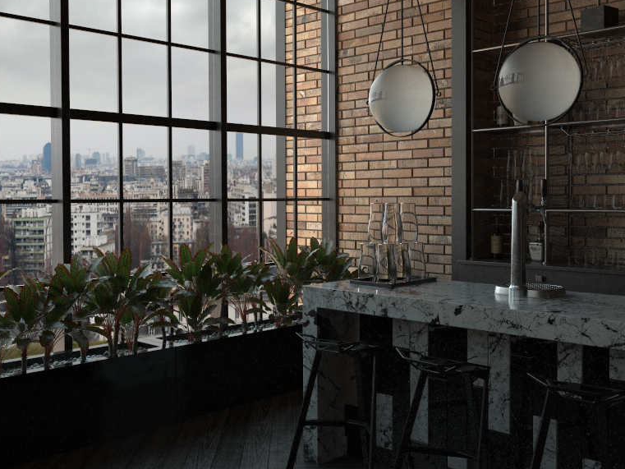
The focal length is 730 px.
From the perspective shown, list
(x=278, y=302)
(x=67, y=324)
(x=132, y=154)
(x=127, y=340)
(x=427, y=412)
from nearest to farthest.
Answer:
(x=427, y=412) < (x=67, y=324) < (x=127, y=340) < (x=132, y=154) < (x=278, y=302)

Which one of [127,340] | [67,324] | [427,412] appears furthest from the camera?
[127,340]

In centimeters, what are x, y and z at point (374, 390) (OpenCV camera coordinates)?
(27, 68, 322)

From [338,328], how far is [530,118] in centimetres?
143

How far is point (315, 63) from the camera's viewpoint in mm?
6003

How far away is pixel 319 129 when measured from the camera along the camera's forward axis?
6.06 meters

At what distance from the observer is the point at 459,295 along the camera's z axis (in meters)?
3.35

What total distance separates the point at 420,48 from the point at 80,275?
3.06 meters

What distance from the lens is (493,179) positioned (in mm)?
5552

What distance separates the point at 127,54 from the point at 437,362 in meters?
2.97

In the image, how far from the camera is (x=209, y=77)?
17.1 ft

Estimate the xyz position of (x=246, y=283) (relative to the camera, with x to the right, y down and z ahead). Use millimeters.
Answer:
(-440, 329, 4879)

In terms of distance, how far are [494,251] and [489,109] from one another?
109 cm

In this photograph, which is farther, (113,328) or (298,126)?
(298,126)

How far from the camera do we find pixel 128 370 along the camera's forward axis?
4.14 metres

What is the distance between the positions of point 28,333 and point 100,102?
5.48 feet

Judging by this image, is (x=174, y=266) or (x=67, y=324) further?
(x=174, y=266)

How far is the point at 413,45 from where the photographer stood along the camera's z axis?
556 cm

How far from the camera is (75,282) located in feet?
12.9

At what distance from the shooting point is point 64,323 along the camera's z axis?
380 cm

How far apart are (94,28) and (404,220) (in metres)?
2.34

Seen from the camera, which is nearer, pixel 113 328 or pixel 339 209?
pixel 113 328

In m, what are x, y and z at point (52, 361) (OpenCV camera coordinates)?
(-1.48, 0.72, 4.14)
